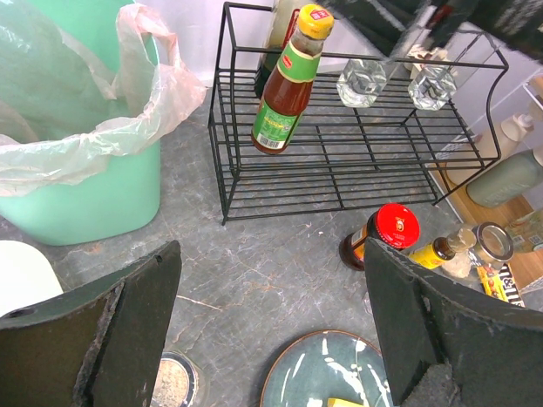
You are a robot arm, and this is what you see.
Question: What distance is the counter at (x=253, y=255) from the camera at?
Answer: About 21.4 in.

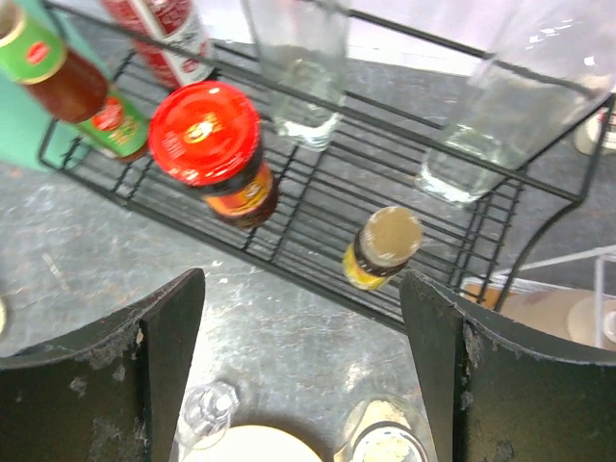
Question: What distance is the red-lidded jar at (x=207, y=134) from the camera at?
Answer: About 8.8 in.

